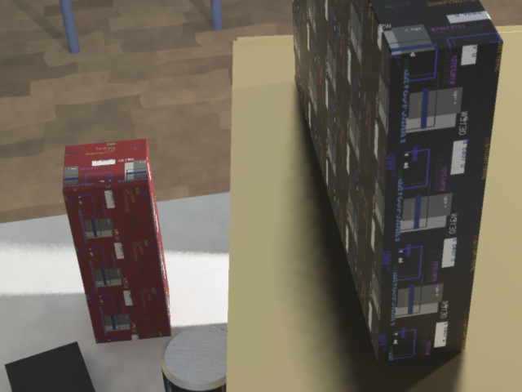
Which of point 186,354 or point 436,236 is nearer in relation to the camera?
point 436,236

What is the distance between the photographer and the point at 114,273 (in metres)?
1.05

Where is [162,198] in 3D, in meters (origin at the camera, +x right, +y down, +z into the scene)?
(-0.214, 0.006, 2.343)

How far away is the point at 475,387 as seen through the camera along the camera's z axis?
61.5 centimetres

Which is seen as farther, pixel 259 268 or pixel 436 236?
pixel 259 268

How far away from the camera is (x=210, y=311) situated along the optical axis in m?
1.14

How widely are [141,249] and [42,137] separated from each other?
5.111ft

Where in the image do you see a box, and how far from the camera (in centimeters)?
(403,153), 52.8 centimeters

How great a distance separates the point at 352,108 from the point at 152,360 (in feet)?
1.84

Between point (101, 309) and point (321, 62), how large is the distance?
1.568ft

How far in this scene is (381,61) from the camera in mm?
510

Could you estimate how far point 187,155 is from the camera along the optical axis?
245.0cm

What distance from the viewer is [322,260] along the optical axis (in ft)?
2.28

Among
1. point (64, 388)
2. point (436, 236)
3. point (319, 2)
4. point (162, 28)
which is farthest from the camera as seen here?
point (162, 28)

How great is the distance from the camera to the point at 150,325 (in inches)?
43.37

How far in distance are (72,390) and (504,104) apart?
503 mm

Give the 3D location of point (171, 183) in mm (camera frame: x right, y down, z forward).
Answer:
(-198, -28, 2380)

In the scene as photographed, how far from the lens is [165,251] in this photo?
1.21 m
